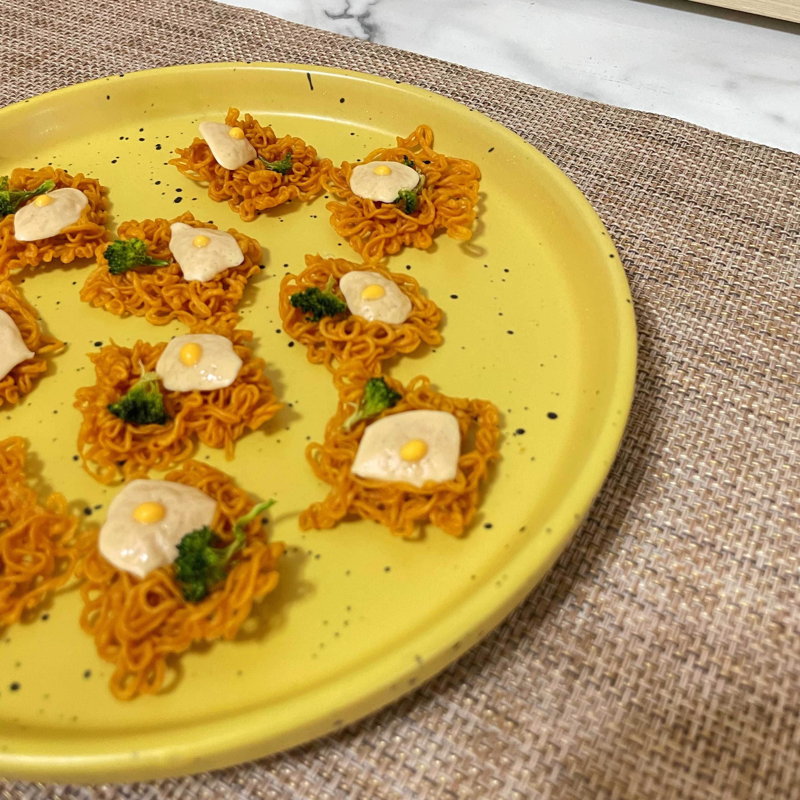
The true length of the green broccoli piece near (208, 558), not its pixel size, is 3.0 cm.
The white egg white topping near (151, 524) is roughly 2.9 cm across.
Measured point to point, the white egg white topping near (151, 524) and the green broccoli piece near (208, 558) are 1.8 cm apart.
